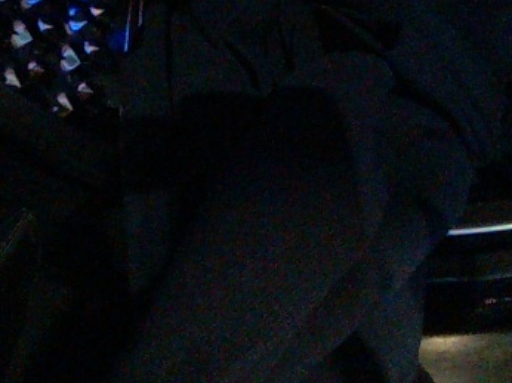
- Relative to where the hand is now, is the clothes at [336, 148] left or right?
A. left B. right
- B
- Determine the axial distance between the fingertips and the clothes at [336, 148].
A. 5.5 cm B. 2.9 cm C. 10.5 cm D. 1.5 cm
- A
